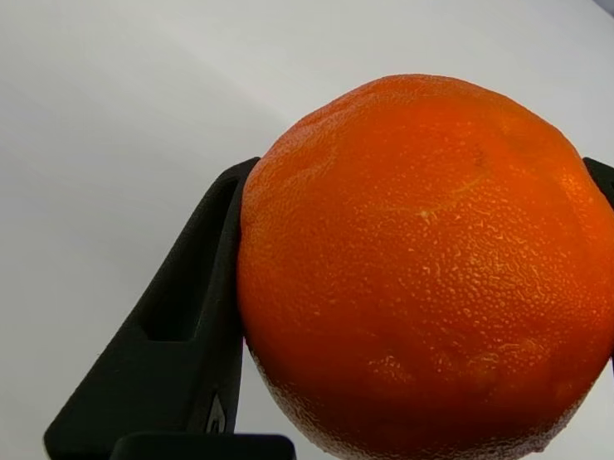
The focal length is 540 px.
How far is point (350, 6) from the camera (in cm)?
26.5
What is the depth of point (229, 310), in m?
0.089
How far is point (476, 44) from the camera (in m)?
0.279
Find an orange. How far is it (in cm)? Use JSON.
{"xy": [435, 253], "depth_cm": 7.4}
